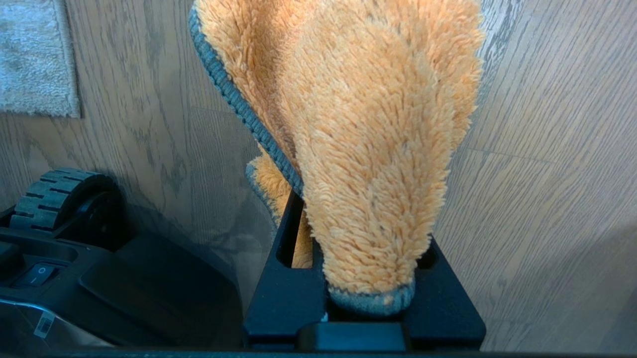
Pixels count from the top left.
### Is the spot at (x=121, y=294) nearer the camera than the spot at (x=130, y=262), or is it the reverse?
the spot at (x=121, y=294)

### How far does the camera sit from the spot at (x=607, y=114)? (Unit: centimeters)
37.0 cm

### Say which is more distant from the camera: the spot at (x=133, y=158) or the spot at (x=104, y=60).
the spot at (x=133, y=158)

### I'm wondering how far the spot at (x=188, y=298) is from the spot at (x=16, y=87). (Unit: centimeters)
34.4 cm

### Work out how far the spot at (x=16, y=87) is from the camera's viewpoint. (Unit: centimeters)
39.5 cm

